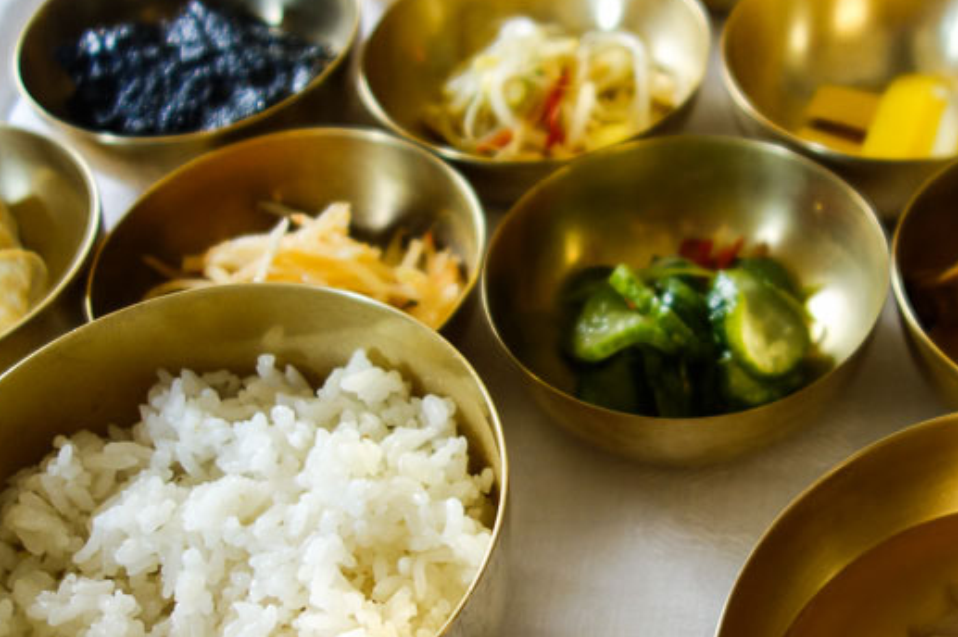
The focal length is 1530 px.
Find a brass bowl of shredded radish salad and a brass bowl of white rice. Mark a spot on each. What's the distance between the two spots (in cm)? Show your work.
Brass bowl of shredded radish salad: at (301, 226), depth: about 35.0 cm
Brass bowl of white rice: at (210, 565), depth: about 28.2 cm
Offset in the image plane: about 6.9 cm
Depth offset = 35.0 - 28.2 = 6.8 cm
Distance = sqrt(offset in the image plane^2 + depth offset^2) = sqrt(6.9^2 + 6.8^2) = 9.7 cm
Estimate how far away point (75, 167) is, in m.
0.35
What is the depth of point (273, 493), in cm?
29.3
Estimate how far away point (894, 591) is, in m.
0.30
